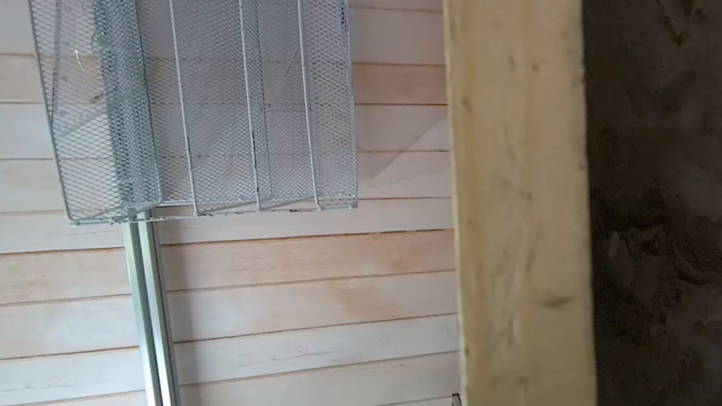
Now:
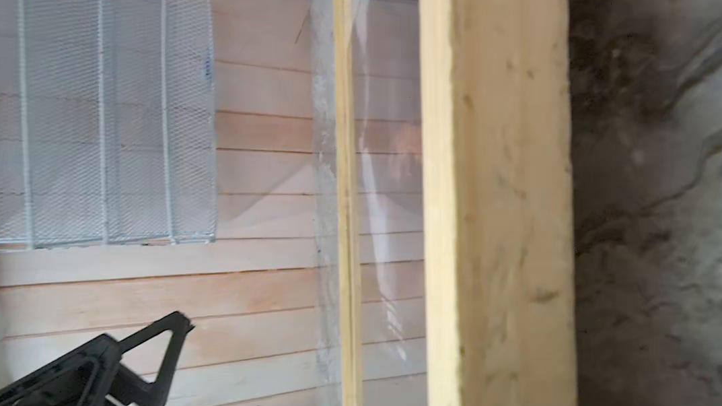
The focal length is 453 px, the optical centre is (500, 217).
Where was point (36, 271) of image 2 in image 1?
[206, 230]
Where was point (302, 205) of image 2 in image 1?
[439, 163]
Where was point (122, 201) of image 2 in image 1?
[273, 162]
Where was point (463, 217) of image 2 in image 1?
moved
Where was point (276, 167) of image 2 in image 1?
[413, 122]
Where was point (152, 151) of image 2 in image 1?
[295, 110]
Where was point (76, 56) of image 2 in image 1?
[222, 13]
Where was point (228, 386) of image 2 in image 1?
[374, 345]
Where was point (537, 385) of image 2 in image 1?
moved
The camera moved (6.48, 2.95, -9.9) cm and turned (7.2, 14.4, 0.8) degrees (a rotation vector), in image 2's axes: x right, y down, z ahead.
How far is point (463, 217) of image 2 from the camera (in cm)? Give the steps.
Match in image 1: it moved, so can't triangulate
Depth by eye ≈ 7.1 cm
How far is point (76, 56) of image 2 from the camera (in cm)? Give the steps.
Match in image 1: (222, 13)
Lens distortion: small, but non-square pixels can throw off triangulation
Depth by eye ≈ 61.5 cm
